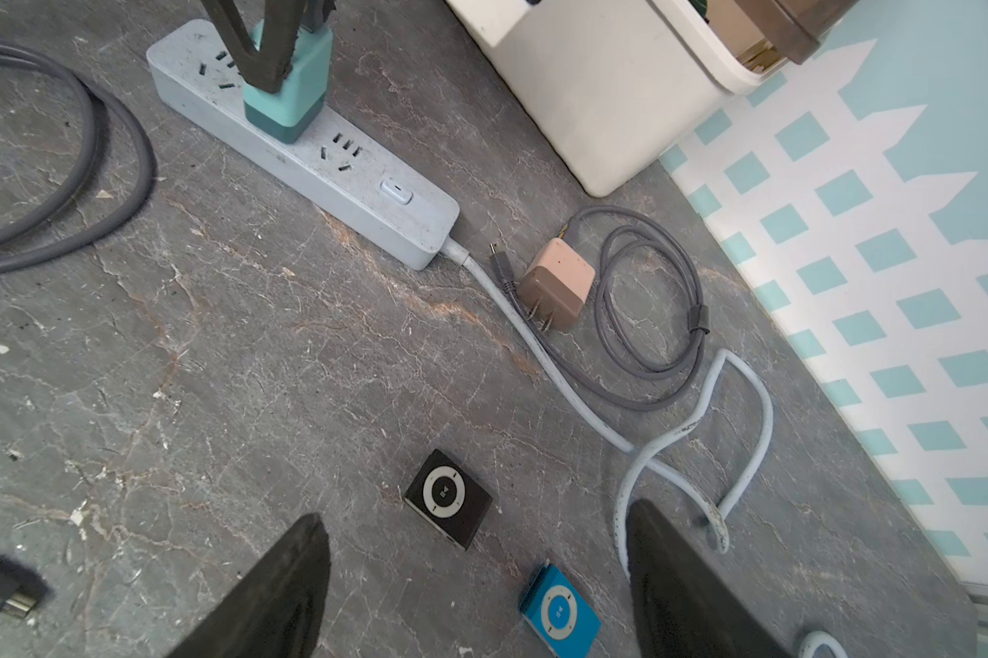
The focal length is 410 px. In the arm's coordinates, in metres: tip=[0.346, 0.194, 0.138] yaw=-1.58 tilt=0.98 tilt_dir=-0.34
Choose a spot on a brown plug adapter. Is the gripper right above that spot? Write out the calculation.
Brown plug adapter: pixel (553, 288)
Going straight down, the gripper lands at: (361, 532)
Gap right in the picture ≈ 0.103 m
Gap up in the picture ≈ 0.134 m
Picture right, in the arm's axes = (cos(yaw), sin(yaw)) = (cos(-1.58), sin(-1.58)) = (-0.009, -1.000)
Picture up, in the arm's axes = (-sin(yaw), cos(yaw)) = (1.000, -0.009)
Move = gap right × picture right + gap up × picture up = 0.103 × (-0.009, -1.000) + 0.134 × (1.000, -0.009) = (0.133, -0.104) m
Goal = tip + move = (0.346, 0.194) + (0.133, -0.104) = (0.479, 0.090) m
Length of the move = √(0.133² + (-0.104)²) = 0.169 m
Lined up (within 0.02 m)? 0.169 ≥ 0.02, so no
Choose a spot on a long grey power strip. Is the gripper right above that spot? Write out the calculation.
Long grey power strip: pixel (338, 167)
Going straight down, the gripper lands at: (361, 532)
Gap right in the picture ≈ -0.040 m
Gap up in the picture ≈ 0.171 m
Picture right, in the arm's axes = (cos(yaw), sin(yaw)) = (cos(-1.58), sin(-1.58)) = (-0.009, -1.000)
Picture up, in the arm's axes = (-sin(yaw), cos(yaw)) = (1.000, -0.009)
Move = gap right × picture right + gap up × picture up = -0.040 × (-0.009, -1.000) + 0.171 × (1.000, -0.009) = (0.171, 0.038) m
Goal = tip + move = (0.346, 0.194) + (0.171, 0.038) = (0.517, 0.232) m
Length of the move = √(0.171² + 0.038²) = 0.175 m
Lined up (within 0.02 m)? 0.175 ≥ 0.02, so no
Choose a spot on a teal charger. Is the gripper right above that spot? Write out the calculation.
Teal charger: pixel (281, 114)
Going straight down, the gripper lands at: (361, 532)
Gap right in the picture ≈ -0.071 m
Gap up in the picture ≈ 0.172 m
Picture right, in the arm's axes = (cos(yaw), sin(yaw)) = (cos(-1.58), sin(-1.58)) = (-0.009, -1.000)
Picture up, in the arm's axes = (-sin(yaw), cos(yaw)) = (1.000, -0.009)
Move = gap right × picture right + gap up × picture up = -0.071 × (-0.009, -1.000) + 0.172 × (1.000, -0.009) = (0.173, 0.069) m
Goal = tip + move = (0.346, 0.194) + (0.173, 0.069) = (0.519, 0.263) m
Length of the move = √(0.173² + 0.069²) = 0.186 m
Lined up (within 0.02 m)? 0.186 ≥ 0.02, so no
